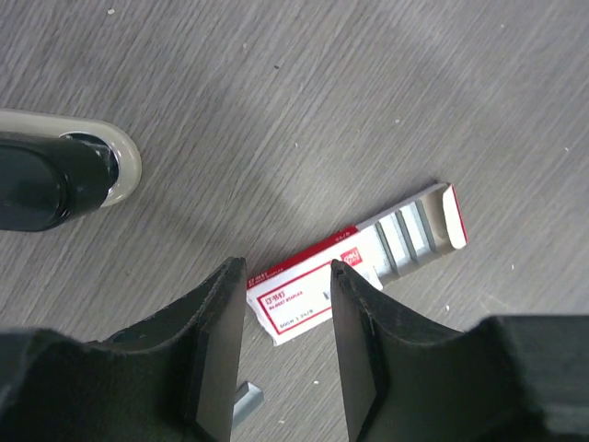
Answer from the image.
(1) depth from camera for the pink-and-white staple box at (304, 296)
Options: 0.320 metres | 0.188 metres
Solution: 0.188 metres
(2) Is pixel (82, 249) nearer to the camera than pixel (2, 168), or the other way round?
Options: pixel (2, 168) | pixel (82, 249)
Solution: pixel (2, 168)
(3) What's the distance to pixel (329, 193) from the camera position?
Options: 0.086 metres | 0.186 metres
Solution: 0.186 metres
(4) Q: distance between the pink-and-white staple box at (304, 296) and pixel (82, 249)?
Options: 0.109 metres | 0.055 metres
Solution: 0.109 metres
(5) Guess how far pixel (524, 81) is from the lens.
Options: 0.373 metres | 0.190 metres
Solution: 0.190 metres
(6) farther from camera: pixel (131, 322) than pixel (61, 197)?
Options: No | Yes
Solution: Yes
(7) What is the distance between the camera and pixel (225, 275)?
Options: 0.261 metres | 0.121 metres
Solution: 0.121 metres
